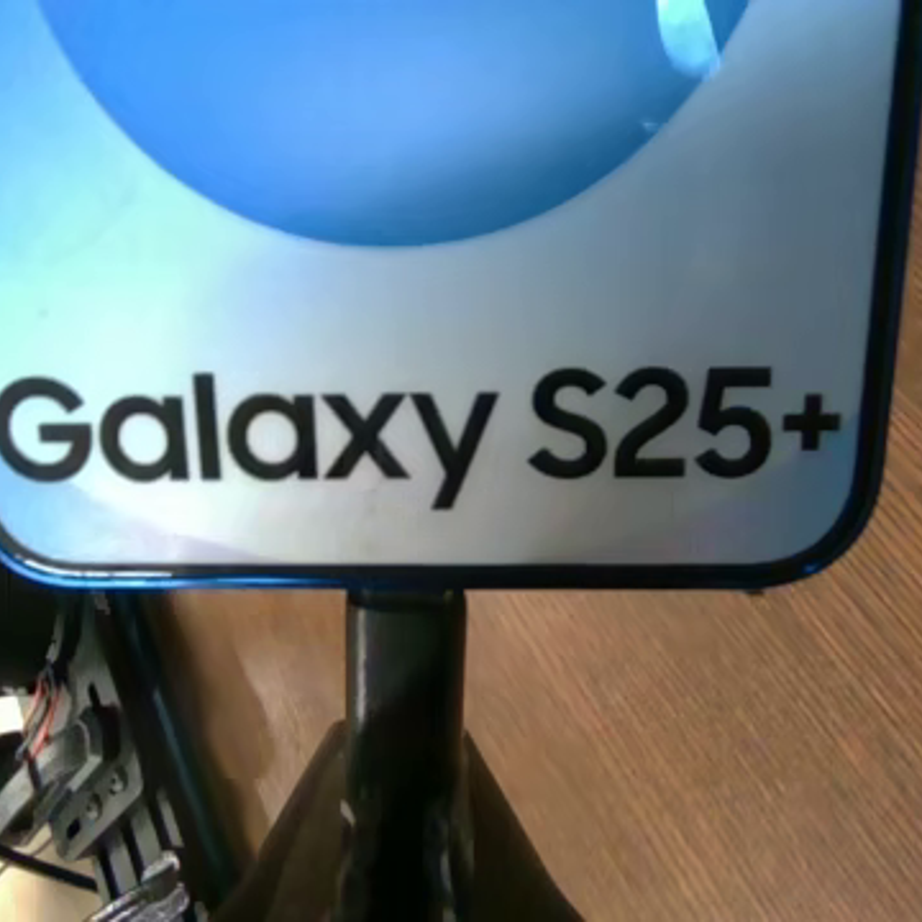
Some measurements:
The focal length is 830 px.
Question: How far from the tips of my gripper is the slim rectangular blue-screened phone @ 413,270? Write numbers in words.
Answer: six centimetres

